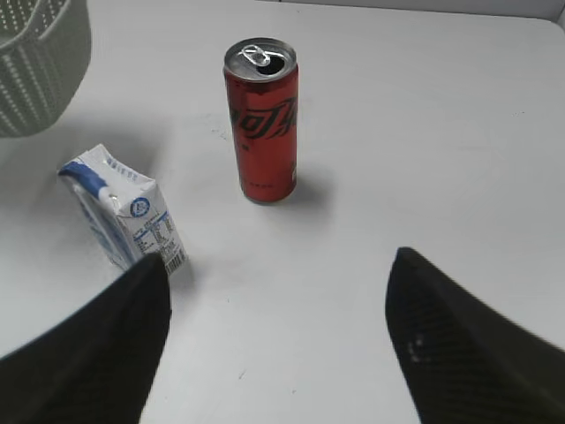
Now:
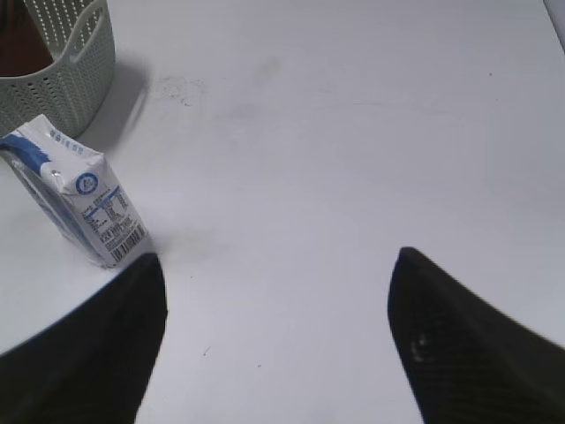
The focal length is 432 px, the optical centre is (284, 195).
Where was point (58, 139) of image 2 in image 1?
[114, 166]
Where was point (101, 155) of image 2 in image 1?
[153, 182]
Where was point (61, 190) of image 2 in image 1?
[117, 212]
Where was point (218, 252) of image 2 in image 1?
[255, 278]
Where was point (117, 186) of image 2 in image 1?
[165, 211]
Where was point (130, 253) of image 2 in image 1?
[171, 275]
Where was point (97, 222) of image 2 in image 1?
[145, 244]
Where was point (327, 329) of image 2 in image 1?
[363, 358]
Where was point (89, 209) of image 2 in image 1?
[139, 232]
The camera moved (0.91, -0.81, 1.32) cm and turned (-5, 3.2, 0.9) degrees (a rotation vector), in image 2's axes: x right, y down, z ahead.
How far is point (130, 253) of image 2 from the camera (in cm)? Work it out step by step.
In image 1: (171, 275)
Lens distortion: small
Corrected for the turn = (171, 275) rotated by (5, -3.2, -0.9) degrees = (147, 239)
Disparity in x = 147 − 130 = 17 px
Pixels from centre = 147 − 284 = -137 px
Depth = (focal length × move right − pixels from centre × move ahead) ÷ disparity = (432 × 0.91 − (-137) × 1.32) ÷ 17 = (393.12 − (-180.84)) ÷ 17 = 573.96 ÷ 17 = 33.8 cm
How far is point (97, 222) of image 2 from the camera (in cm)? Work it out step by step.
In image 1: (145, 244)
Lens distortion: small
Corrected for the turn = (145, 244) rotated by (5, -3.2, -0.9) degrees = (119, 209)
Disparity in x = 119 − 97 = 22 px
Pixels from centre = 119 − 284 = -165 px
Depth = (focal length × move right − pixels from centre × move ahead) ÷ disparity = (432 × 0.91 − (-165) × 1.32) ÷ 22 = (393.12 − (-217.8)) ÷ 22 = 610.92 ÷ 22 = 27.8 cm
